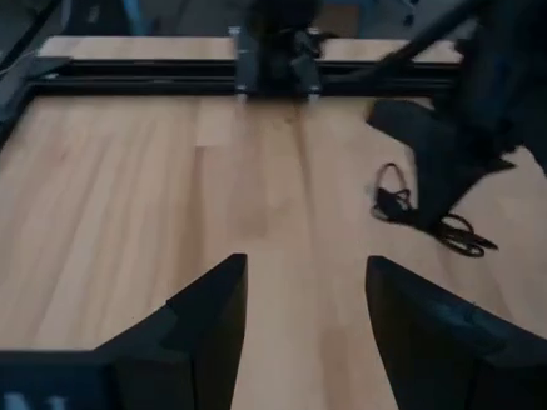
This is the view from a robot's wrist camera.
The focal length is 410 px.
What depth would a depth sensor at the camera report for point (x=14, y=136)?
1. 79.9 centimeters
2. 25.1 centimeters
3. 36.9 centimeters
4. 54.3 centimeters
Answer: 4
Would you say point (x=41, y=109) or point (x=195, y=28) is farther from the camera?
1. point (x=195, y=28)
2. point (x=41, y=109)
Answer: 1
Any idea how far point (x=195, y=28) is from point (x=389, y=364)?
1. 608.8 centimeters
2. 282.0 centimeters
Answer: 2
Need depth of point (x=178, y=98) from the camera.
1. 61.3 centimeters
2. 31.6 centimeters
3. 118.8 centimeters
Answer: 1
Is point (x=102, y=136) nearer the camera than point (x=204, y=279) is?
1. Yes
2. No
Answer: 2
